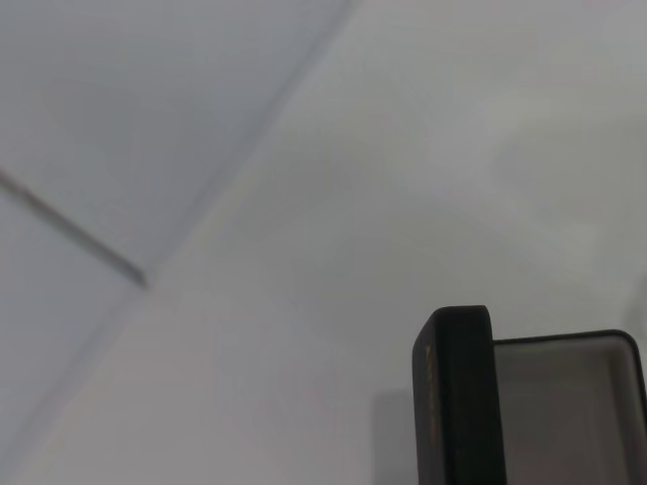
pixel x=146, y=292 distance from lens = 37.2 cm.
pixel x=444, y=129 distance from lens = 37.3 cm.
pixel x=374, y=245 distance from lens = 34.9 cm.
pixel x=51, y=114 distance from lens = 29.3 cm.
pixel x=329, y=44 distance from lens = 43.7 cm.
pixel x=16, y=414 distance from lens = 34.2 cm.
